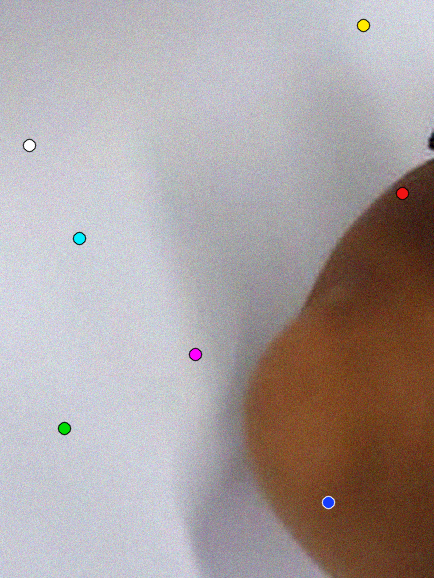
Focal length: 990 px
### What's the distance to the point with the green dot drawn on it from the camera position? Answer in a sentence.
The point with the green dot drawn on it sits 17.2 cm from the camera.

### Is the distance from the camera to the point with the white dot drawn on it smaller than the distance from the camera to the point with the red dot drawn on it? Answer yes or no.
No.

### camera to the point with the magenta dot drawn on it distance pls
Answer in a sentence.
The camera is separated from the point with the magenta dot drawn on it by 17.4 cm.

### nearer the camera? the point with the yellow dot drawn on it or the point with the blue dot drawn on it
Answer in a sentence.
Of the point with the blue dot drawn on it and the point with the yellow dot drawn on it, the one nearer the lens is the point with the blue dot drawn on it.

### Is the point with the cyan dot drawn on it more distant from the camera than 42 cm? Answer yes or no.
No.

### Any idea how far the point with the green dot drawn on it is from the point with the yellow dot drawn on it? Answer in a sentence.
Straight-line distance, the point with the green dot drawn on it to the point with the yellow dot drawn on it: 9.3 cm.

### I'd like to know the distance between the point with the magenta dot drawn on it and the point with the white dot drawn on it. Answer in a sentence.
The Euclidean distance from the point with the magenta dot drawn on it to the point with the white dot drawn on it measures 5.0 cm.

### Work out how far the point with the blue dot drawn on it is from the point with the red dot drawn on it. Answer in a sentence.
The point with the red dot drawn on it lies at a distance from the point with the blue dot drawn on it of about 4.4 cm.

